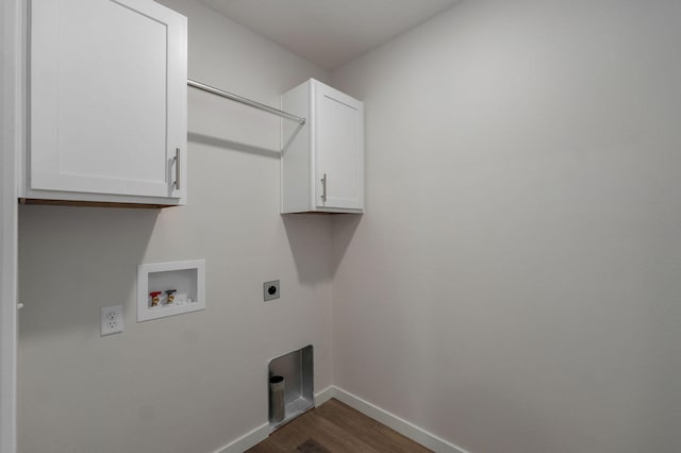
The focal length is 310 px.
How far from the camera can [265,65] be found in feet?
6.52

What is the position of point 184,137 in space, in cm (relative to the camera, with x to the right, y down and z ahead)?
(-65, -37, 129)

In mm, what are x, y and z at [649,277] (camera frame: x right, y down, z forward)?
(1200, 196, 1194)

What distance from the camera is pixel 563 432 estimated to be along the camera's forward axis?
137cm

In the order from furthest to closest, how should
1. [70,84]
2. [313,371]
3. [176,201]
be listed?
[313,371] > [176,201] > [70,84]

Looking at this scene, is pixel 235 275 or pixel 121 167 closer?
pixel 121 167

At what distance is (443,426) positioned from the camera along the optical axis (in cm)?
178

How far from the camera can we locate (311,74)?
90.4 inches

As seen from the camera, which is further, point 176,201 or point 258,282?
point 258,282

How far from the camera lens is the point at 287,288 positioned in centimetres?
209

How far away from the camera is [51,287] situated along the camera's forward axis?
1226 millimetres

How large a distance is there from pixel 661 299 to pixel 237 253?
194cm

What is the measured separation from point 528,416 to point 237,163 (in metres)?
2.01

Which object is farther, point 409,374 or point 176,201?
point 409,374

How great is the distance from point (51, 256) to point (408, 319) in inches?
70.8

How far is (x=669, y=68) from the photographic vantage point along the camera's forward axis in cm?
115

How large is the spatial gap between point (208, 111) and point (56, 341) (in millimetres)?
1259

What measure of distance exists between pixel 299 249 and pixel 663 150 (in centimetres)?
187

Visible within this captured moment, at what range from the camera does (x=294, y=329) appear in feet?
6.97

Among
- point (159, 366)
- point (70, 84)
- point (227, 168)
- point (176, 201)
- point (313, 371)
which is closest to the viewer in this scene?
point (70, 84)

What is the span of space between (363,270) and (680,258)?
1529 millimetres

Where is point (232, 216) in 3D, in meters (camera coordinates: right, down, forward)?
(-0.63, -0.06, 1.79)

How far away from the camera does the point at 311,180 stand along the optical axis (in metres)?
1.83
